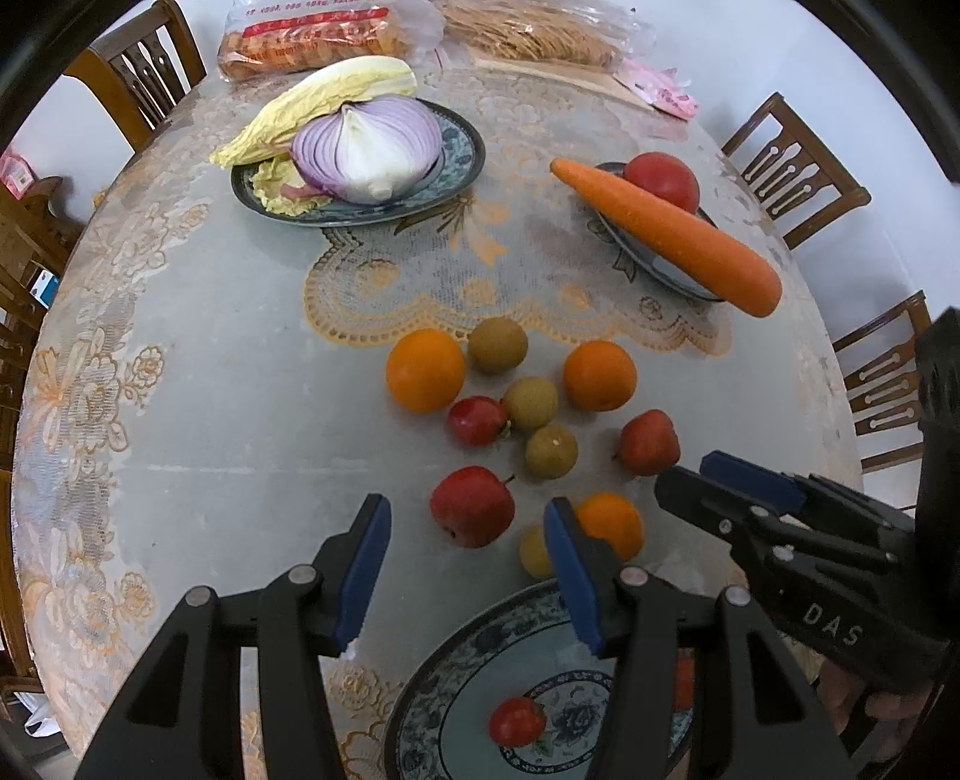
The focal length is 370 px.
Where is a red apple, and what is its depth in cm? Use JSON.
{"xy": [471, 504], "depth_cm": 13.3}
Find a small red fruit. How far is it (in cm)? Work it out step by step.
Location: (478, 418)
Endpoints: (457, 439), (496, 401)
Apparent size = √((496 − 457)² + (439 − 401)²) = 54 px
Physical size ≈ 2.3 cm
Depth = focal length × physical size / apparent size = 370 × 2.3 / 54 = 15.8 cm
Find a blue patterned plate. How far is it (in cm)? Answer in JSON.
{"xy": [521, 648], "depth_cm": 13.7}
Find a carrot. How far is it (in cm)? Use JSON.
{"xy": [705, 253], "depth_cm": 18.0}
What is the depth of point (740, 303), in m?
0.19
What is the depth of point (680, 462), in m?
0.19
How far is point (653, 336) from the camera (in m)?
0.21
